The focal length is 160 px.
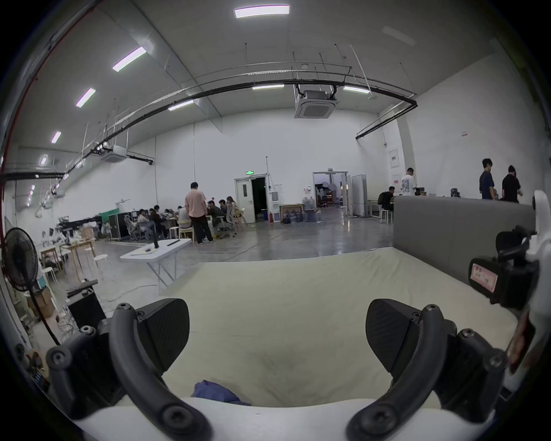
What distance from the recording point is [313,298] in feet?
2.684

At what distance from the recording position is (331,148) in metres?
6.754

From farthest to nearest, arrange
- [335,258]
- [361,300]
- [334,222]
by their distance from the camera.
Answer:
1. [334,222]
2. [335,258]
3. [361,300]

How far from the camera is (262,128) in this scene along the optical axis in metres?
6.616

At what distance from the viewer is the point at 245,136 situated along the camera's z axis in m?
6.667

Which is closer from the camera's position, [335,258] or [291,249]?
[335,258]

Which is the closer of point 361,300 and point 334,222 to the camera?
point 361,300

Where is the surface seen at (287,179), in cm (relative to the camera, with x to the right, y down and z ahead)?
(51.8, -183.3, 696.0)

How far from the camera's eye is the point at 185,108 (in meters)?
5.013

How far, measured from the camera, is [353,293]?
0.792 meters

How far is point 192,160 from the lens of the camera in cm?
677.9

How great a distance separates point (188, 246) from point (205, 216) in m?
0.970

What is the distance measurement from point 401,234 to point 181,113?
26.864ft

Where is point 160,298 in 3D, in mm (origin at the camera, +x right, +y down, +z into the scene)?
(-749, 503, 814)

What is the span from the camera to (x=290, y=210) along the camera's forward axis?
6707 millimetres

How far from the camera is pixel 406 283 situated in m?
0.739

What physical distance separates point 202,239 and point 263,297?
13.174 ft

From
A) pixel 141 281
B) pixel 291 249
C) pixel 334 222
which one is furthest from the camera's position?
pixel 334 222

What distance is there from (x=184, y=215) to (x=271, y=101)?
572.5cm

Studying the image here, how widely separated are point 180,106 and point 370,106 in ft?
27.549

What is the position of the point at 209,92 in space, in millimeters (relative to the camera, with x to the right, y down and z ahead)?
(-1500, -2909, 2743)

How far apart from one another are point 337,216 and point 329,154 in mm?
2895

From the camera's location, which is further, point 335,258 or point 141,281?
point 141,281
